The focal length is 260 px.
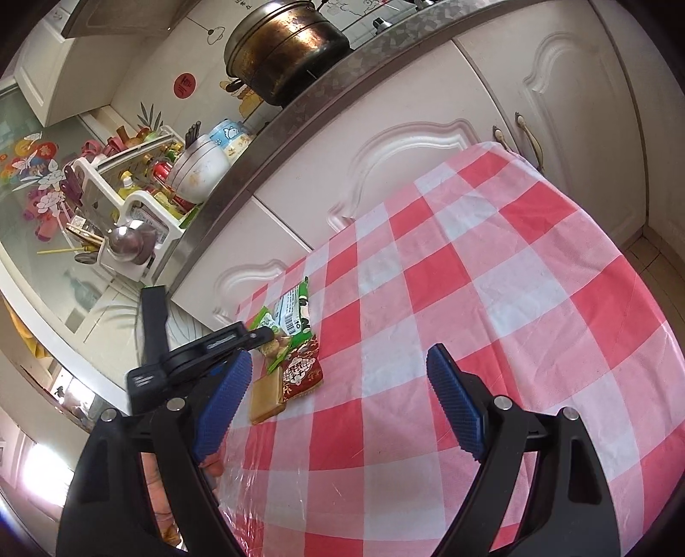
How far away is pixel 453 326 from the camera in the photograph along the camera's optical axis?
6.85 inches

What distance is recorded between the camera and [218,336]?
20.8 centimetres

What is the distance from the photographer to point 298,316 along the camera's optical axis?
0.319 meters

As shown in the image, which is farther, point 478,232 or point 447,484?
point 478,232

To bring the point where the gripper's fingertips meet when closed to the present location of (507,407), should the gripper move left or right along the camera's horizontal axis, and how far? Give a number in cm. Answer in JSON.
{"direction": "right", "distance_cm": 5.4}

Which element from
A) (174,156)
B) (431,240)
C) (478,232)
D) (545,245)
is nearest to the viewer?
(545,245)

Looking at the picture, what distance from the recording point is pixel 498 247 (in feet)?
0.597

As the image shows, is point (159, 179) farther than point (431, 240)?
Yes

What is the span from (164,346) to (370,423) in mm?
181

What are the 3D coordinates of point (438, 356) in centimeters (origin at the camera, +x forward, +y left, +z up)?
(10.4, -4.3, -3.3)

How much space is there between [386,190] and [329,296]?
0.198 meters

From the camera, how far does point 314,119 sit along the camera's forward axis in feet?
1.039

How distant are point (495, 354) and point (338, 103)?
35.3 cm

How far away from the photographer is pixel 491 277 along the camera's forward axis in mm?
172

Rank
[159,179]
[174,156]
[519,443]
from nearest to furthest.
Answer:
[519,443], [159,179], [174,156]

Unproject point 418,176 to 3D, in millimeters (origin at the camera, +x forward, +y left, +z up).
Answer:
(376, -125, 161)

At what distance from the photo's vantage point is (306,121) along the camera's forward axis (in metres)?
0.311

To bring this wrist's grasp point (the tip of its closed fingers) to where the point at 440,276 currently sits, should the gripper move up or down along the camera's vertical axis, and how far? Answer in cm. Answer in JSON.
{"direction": "up", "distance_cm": 3.9}

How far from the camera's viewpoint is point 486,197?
0.225m

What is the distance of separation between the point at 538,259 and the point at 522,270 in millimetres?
15

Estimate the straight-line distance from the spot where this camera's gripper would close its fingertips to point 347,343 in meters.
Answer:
0.120

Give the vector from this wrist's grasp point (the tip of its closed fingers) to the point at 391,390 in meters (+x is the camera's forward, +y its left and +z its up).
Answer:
(0.047, -0.037, -0.045)

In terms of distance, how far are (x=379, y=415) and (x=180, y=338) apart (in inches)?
26.74

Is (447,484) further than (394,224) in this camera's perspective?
No

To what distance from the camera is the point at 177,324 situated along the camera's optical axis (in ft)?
2.136

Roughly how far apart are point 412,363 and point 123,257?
1.906 ft

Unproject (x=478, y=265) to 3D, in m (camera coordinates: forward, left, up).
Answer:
(0.189, -0.112, 0.012)
